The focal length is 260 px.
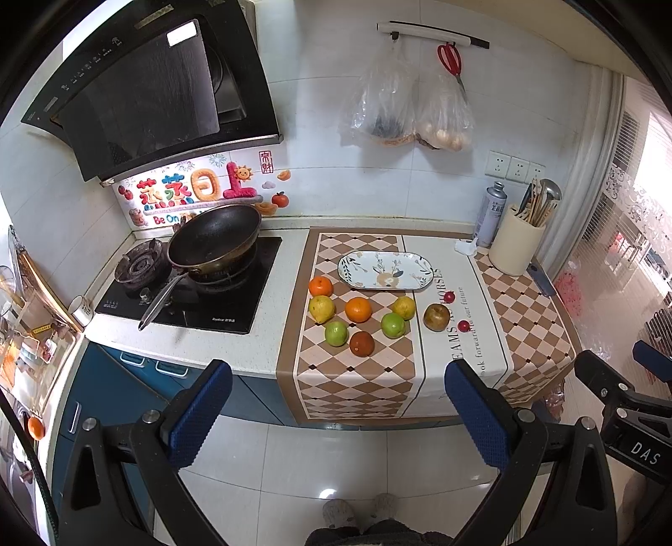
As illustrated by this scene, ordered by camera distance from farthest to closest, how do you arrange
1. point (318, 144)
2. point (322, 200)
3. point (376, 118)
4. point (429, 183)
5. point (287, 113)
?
point (322, 200) → point (429, 183) → point (318, 144) → point (287, 113) → point (376, 118)

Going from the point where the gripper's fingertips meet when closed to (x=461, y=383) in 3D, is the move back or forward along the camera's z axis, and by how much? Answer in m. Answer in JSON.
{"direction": "back", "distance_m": 0.034}

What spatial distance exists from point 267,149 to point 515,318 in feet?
3.009

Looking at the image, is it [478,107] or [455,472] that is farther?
[455,472]

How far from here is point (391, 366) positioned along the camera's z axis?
546 millimetres

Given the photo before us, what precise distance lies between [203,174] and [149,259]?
0.381 metres

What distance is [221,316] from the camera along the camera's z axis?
2.118 feet

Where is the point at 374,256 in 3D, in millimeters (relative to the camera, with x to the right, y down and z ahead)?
(112, -87, 780)

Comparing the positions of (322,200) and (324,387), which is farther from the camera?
(322,200)

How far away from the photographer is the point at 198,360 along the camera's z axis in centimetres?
55.7

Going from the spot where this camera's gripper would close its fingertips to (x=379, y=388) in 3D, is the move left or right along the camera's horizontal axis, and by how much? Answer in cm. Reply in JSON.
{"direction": "right", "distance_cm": 9.7}

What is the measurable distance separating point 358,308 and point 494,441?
0.543 meters

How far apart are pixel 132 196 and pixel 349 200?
951 millimetres

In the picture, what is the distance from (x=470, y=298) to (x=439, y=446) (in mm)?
849

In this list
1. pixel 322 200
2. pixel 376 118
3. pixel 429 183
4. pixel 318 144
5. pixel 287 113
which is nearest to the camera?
pixel 376 118

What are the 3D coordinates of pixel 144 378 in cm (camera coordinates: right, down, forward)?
(-84.3, 40.8, 83.6)

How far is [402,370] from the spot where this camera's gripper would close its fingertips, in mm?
457

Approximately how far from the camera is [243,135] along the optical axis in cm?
60.4

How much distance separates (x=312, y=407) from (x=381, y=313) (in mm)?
318

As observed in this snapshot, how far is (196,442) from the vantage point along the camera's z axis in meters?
0.071

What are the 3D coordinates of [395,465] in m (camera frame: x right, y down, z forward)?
(0.273, 0.853, 0.979)

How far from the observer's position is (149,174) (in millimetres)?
752

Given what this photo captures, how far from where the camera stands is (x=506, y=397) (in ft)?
2.019

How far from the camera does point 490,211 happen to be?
0.738 meters

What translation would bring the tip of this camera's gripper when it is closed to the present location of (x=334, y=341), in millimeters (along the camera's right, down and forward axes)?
(-6, 91, 435)

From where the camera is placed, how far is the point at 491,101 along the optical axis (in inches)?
20.70

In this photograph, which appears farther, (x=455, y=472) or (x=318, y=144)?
(x=455, y=472)
